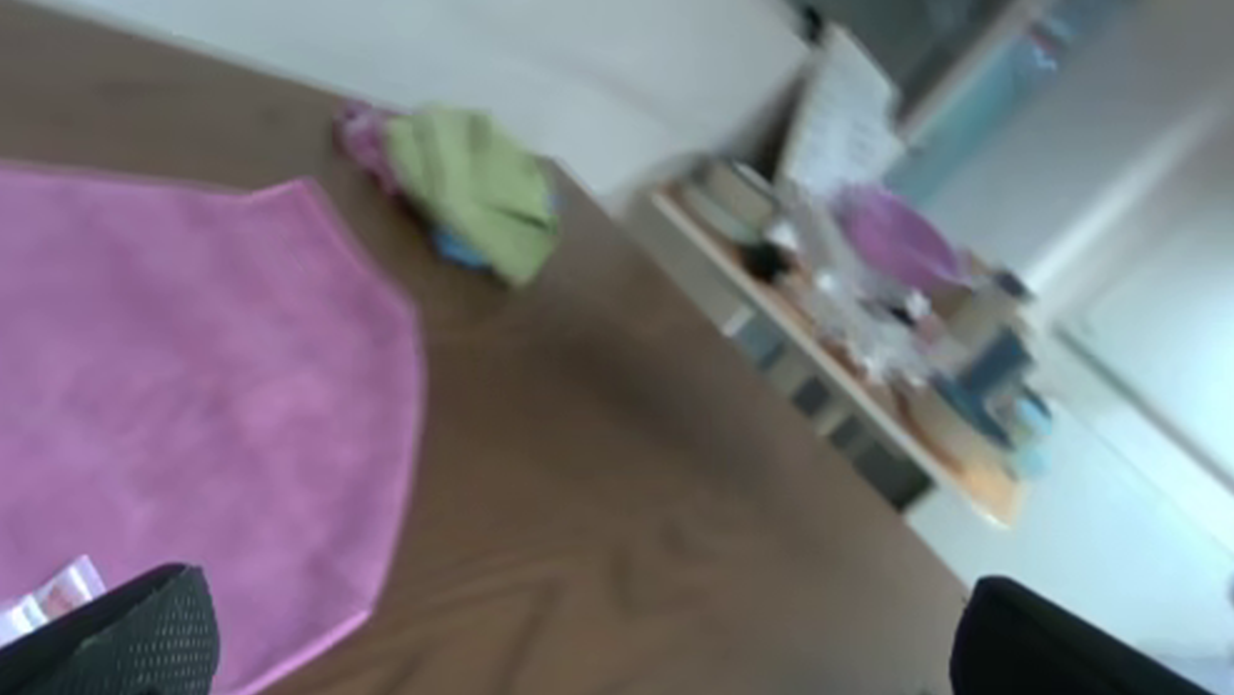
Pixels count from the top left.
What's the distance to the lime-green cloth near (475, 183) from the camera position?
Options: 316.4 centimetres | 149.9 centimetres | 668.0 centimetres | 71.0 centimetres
71.0 centimetres
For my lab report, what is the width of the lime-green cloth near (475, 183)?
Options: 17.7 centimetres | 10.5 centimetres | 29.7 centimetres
17.7 centimetres
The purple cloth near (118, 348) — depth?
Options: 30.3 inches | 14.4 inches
14.4 inches
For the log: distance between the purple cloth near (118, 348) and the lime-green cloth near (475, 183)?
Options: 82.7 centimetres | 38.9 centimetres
38.9 centimetres
